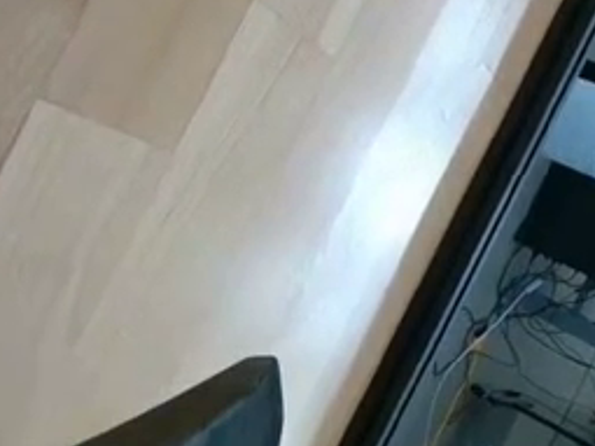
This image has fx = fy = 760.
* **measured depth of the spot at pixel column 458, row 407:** 3.176 metres
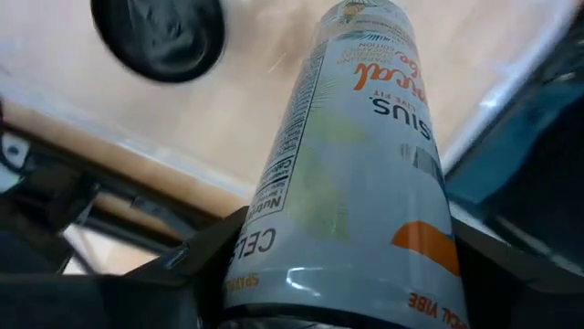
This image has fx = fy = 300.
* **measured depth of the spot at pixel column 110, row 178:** 0.308 metres
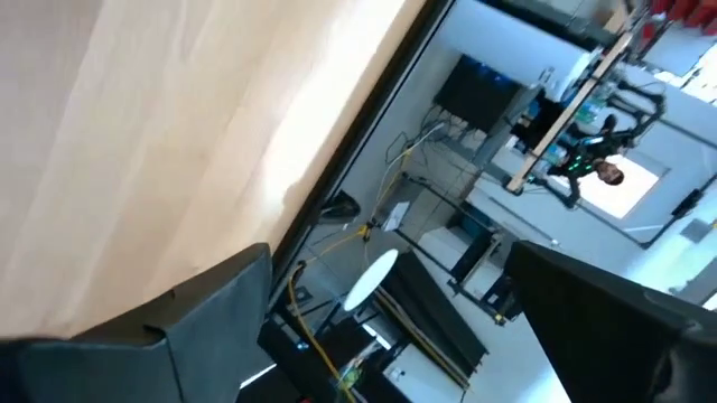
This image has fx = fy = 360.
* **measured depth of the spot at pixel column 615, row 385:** 0.070 metres
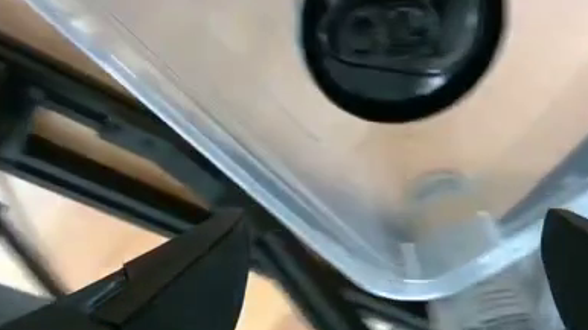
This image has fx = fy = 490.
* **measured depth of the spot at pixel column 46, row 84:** 0.281 metres
